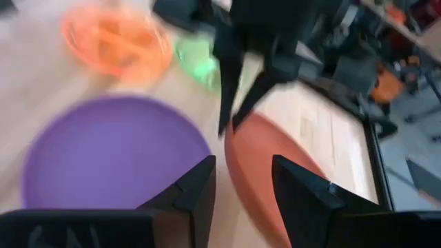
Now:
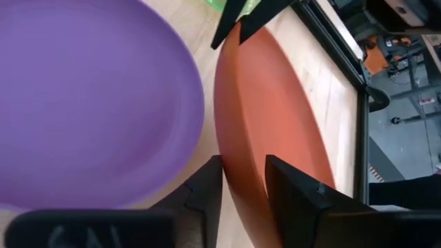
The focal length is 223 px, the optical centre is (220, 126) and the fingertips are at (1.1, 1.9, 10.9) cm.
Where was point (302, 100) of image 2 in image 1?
[297, 150]
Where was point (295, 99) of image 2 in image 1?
[292, 151]
